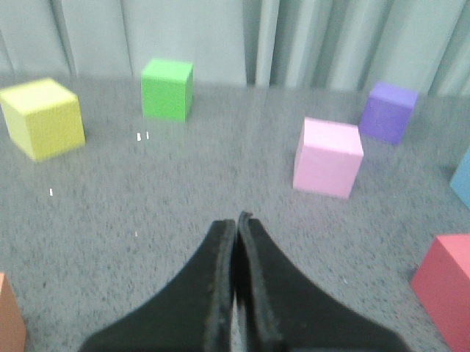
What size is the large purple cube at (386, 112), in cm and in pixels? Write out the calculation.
True size ≈ 8.0 cm
Edges: (378, 138), (396, 86)
Apparent size = √((396 - 378)² + (138 - 86)²) = 55 px
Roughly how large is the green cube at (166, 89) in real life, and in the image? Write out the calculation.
True size ≈ 8.4 cm
Edges: (164, 118), (168, 61)
Apparent size = √((168 - 164)² + (118 - 61)²) = 57 px
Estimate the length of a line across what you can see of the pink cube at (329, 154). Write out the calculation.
True size ≈ 8.4 cm
Edges: (322, 193), (335, 122)
Apparent size = √((335 - 322)² + (193 - 122)²) = 72 px
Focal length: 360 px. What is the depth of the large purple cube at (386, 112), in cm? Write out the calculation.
Distance from the camera = focal length · true size / apparent size = 360 · 8.0 / 55 = 52.4 cm
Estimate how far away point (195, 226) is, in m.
0.347
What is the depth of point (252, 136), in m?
0.500
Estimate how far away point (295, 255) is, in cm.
33.0
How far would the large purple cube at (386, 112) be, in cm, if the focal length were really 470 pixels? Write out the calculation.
Distance from the camera = focal length · true size / apparent size = 470 · 8.0 / 55 = 68.4 cm
